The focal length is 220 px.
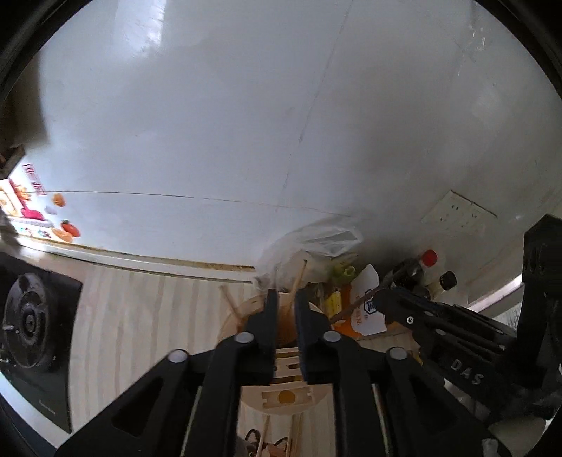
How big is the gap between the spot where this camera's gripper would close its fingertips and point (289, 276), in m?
0.265

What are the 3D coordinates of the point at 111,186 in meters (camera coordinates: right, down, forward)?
(-0.252, -0.075, 0.236)

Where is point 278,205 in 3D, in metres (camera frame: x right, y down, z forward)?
(-0.007, -0.045, 0.295)

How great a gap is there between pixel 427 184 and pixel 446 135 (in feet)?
0.290

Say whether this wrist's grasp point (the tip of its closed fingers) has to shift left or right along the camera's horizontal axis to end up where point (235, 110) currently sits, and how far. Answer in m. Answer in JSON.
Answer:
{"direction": "left", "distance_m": 0.046}

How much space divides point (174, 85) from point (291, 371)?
0.317 m

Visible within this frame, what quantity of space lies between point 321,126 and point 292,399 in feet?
0.955

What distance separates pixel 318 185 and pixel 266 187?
65mm

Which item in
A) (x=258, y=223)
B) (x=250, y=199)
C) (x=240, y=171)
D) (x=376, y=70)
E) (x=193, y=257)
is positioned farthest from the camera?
(x=193, y=257)

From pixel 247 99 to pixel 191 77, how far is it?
2.38 inches

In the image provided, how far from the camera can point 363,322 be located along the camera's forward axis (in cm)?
32.3

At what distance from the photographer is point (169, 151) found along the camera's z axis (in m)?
0.211

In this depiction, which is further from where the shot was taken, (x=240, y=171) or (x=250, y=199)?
(x=250, y=199)

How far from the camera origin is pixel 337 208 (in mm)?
304

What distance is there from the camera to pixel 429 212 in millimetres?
318

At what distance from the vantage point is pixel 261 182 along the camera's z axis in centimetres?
26.1

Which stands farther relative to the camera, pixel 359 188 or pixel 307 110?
pixel 359 188

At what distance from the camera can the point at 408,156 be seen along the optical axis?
8.97 inches

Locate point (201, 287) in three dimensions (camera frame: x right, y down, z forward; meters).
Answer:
(-0.176, 0.107, 0.432)

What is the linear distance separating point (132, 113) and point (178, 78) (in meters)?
0.069

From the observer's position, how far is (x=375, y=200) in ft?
0.962

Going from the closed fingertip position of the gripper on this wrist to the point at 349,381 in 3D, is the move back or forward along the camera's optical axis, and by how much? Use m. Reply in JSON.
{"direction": "back", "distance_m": 0.081}

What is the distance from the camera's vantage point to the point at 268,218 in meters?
0.317

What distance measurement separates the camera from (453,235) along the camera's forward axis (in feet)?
1.266

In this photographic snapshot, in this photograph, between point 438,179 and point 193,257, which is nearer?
point 438,179

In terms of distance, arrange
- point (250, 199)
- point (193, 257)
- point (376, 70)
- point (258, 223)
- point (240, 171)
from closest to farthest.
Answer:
1. point (376, 70)
2. point (240, 171)
3. point (250, 199)
4. point (258, 223)
5. point (193, 257)

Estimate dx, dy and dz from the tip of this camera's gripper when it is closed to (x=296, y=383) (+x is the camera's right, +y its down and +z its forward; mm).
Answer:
(15, 124, 67)
